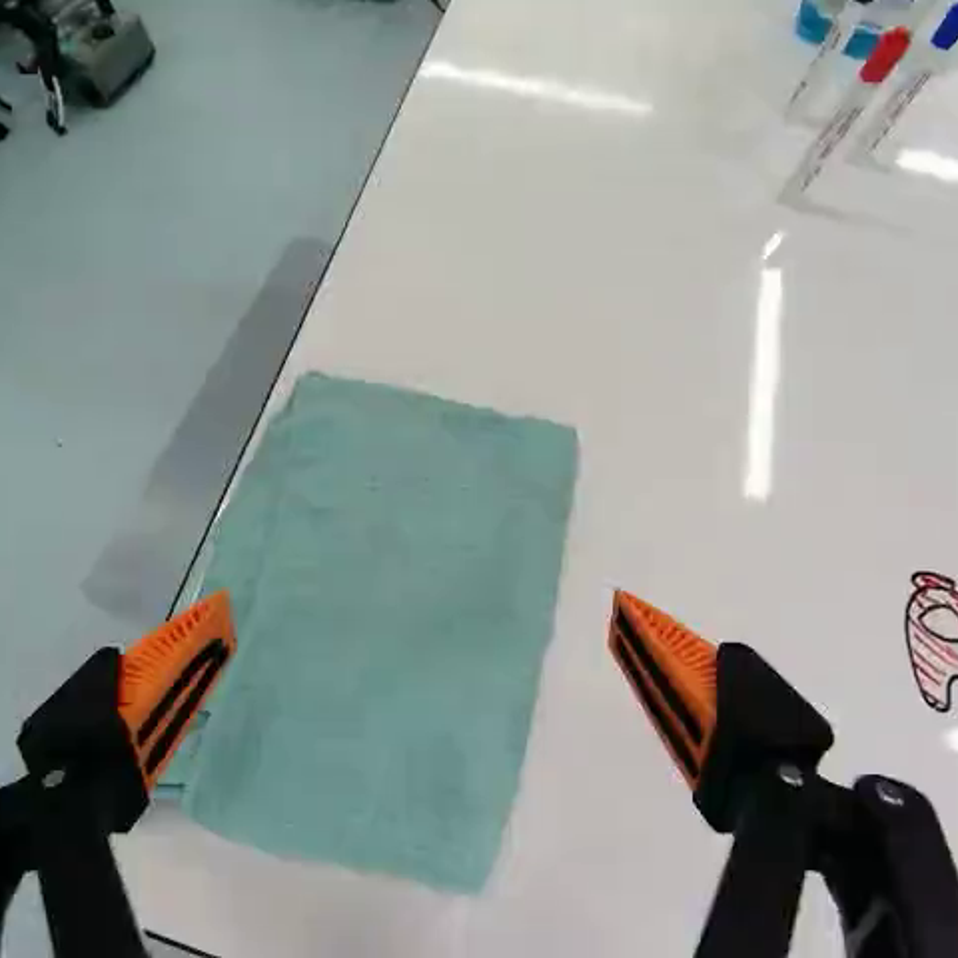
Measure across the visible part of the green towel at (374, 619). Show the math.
Actual size ≈ 24.7 cm
Endpoints: (320, 862), (425, 394)
Apparent size = √((425 − 320)² + (862 − 394)²) = 480 px
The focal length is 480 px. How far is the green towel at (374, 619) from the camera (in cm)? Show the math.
Distance from the camera = focal length × actual size ÷ apparent size = 480 × 24.7 ÷ 480 = 24.7 cm
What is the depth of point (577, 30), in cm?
47.4
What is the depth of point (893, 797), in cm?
9.5
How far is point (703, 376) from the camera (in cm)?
31.4
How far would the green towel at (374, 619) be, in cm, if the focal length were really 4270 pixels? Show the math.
Distance from the camera = focal length × actual size ÷ apparent size = 4270 × 24.7 ÷ 480 = 219.7 cm
